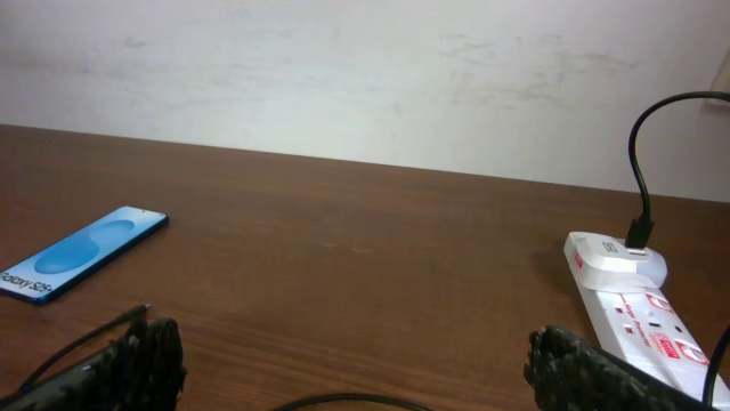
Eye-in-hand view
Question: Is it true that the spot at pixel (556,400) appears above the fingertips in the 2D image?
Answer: No.

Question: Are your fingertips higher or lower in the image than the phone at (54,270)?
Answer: In the image, the fingertips appear lower than the phone at (54,270).

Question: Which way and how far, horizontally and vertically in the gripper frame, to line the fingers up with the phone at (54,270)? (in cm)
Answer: Shift 30.7cm to the left and 13.9cm down.

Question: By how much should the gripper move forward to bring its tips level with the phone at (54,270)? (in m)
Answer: About 0.230m, forward only.

